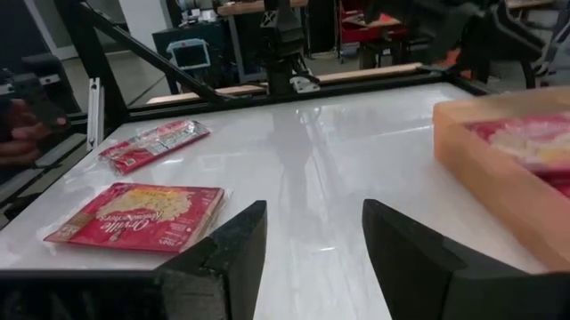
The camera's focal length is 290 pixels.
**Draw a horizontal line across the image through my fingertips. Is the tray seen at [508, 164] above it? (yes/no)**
Yes.

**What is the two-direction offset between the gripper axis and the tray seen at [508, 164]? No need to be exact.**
To center the tray seen at [508, 164] on the tool axis, the gripper moves 18 cm right and 3 cm down.

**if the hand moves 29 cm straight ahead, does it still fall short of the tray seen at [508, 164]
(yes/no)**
no

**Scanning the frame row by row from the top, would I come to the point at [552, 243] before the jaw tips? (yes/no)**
No.

